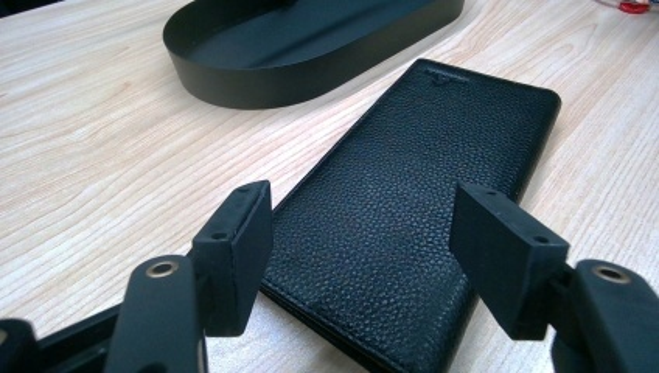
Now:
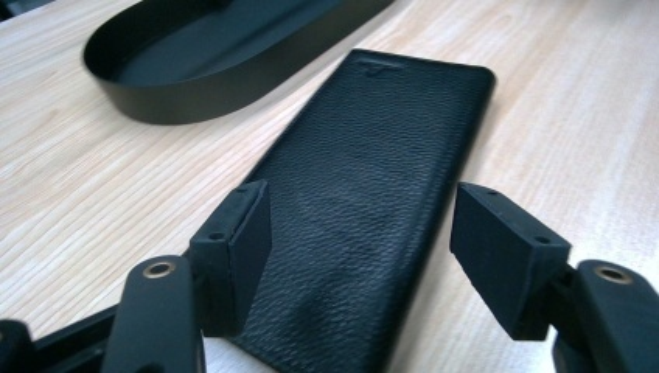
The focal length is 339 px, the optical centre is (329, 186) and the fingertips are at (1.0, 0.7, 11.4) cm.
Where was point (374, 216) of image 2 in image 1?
[443, 215]
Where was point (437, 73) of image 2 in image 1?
[503, 91]
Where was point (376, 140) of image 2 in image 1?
[444, 145]
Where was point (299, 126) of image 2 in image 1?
[366, 124]
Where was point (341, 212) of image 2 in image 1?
[411, 207]
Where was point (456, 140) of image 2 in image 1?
[522, 155]
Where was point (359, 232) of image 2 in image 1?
[428, 228]
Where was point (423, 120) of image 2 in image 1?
[490, 133]
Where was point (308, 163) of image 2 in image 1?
[378, 159]
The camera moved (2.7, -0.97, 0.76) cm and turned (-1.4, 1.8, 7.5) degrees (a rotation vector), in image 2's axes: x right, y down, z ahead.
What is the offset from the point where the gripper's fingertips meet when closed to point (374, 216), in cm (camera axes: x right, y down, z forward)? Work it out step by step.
Same point in image 1: (443, 215)
Lens distortion: small
With the camera's turn undone = (443, 215) rotated by (1.4, -1.8, -7.5) degrees = (433, 192)
Parallax in x = 433 - 374 = 59 px
Pixels from centre = 433 - 329 = 104 px
Depth = (focal length · move right - pixels from centre · move ahead) / parallax = (339 · 2.7 - 104 · 0.76) / 59 = (915.3 - 79.04) / 59 = 836.26 / 59 = 14.2 cm
Right of the camera = (x - centre x) · depth / focal length = (374 - 329) · 14.2 / 339 = 1.9 cm
Down from the camera = (y - centre y) · depth / focal length = (216 - 186) · 14.2 / 339 = 1.3 cm
From the fingertips = (right, down, depth) - fingertips = (1.9, 1.3, 14.2) - (1.0, 0.7, 11.4) = (0.9, 0.6, 2.8) cm
If I closed now, would that point be between the fingertips? no
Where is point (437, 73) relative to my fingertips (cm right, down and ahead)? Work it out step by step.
Same point in image 1: (503, 91)
Lens distortion: small
With the camera's turn undone = (503, 91) rotated by (1.4, -1.8, -7.5) degrees = (477, 62)
Parallax in x = 477 - 437 = 40 px
Pixels from centre = 477 - 329 = 148 px
Depth = (focal length · move right - pixels from centre · move ahead) / parallax = (339 · 2.7 - 148 · 0.76) / 40 = (915.3 - 112.48) / 40 = 802.82 / 40 = 20.1 cm
Right of the camera = (x - centre x) · depth / focal length = (437 - 329) · 20.1 / 339 = 6.4 cm
Down from the camera = (y - centre y) · depth / focal length = (73 - 186) · 20.1 / 339 = -6.7 cm
From the fingertips = (right, down, depth) - fingertips = (6.4, -6.7, 20.1) - (1.0, 0.7, 11.4) = (5.4, -7.4, 8.7) cm
If I closed now, would that point be between the fingertips? no
